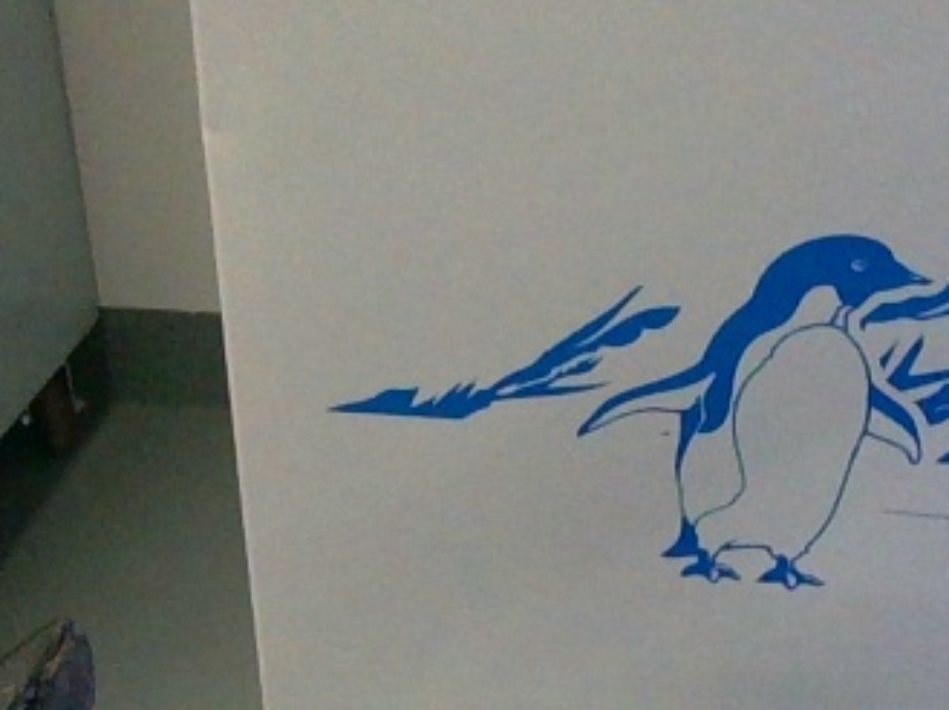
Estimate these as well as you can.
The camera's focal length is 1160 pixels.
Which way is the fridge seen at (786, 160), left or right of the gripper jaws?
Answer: right
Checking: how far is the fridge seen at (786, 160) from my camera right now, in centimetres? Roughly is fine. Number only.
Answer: 31
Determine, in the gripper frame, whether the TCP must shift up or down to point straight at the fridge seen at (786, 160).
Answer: down
